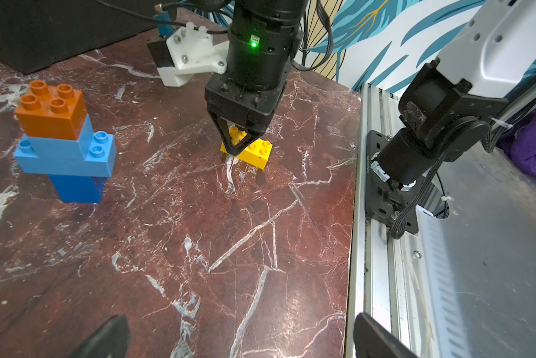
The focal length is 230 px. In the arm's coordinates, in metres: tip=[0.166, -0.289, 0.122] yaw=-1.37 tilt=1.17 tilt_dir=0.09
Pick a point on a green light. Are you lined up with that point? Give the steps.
Green light: pixel (254, 44)
Going straight down, the gripper lands at: (202, 356)
Offset right in the image: about 0.005 m
Offset up in the image: about 0.186 m
Image right, in the arm's axes = (cos(yaw), sin(yaw)) = (cos(-1.37), sin(-1.37)) = (0.199, -0.980)
Image up, in the arm's axes = (-sin(yaw), cos(yaw)) = (0.980, 0.199)
Move = offset right * image right + offset up * image up = 0.005 * (0.199, -0.980) + 0.186 * (0.980, 0.199) = (0.183, 0.032) m
Target = tip + move = (0.166, -0.289) + (0.183, 0.032) = (0.349, -0.257) m
Length of the move = sqrt(0.183^2 + 0.032^2) = 0.186 m
Lined up (within 0.02 m)? 0.186 >= 0.02, so no
